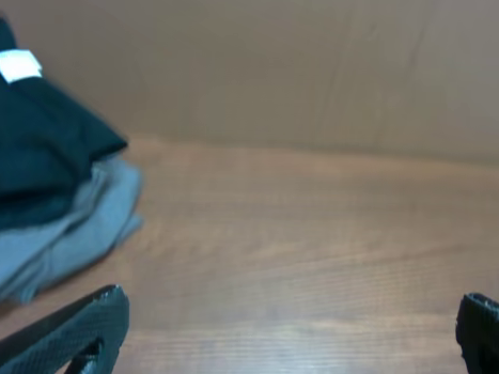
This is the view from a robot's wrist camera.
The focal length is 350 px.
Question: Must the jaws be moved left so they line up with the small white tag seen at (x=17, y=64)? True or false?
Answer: True

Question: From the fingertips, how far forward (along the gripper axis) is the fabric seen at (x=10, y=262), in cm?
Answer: 18.7 cm.

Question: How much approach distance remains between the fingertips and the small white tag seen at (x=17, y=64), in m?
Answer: Roughly 0.317 m ahead of the tips.

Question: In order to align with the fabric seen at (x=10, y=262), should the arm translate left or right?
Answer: Pretty sure it's left.

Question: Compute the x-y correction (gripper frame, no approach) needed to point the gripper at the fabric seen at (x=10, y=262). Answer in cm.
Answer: It's 26.9 cm to the left and 13.8 cm down.

